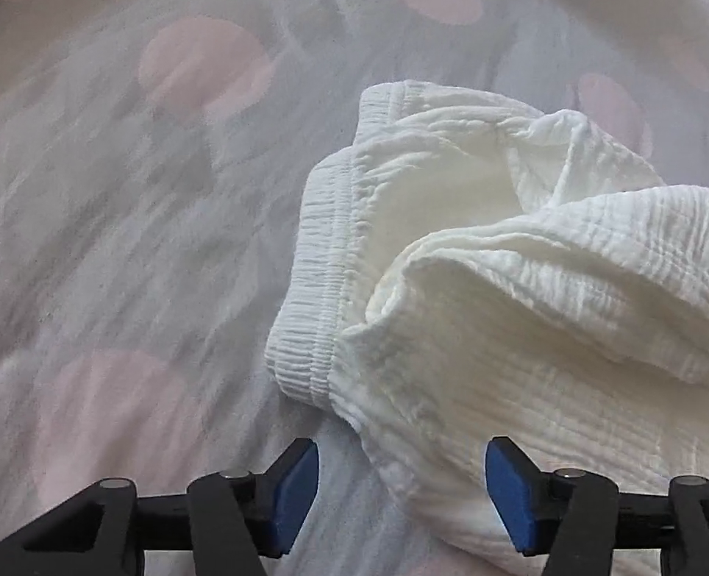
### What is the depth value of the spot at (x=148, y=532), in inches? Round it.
3 in

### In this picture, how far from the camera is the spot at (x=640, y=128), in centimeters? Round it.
35 cm

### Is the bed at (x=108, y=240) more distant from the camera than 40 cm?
No

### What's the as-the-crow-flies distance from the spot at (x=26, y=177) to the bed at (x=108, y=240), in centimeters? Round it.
5 cm

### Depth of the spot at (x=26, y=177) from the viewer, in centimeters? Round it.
21 cm

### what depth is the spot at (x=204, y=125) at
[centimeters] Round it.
25 cm

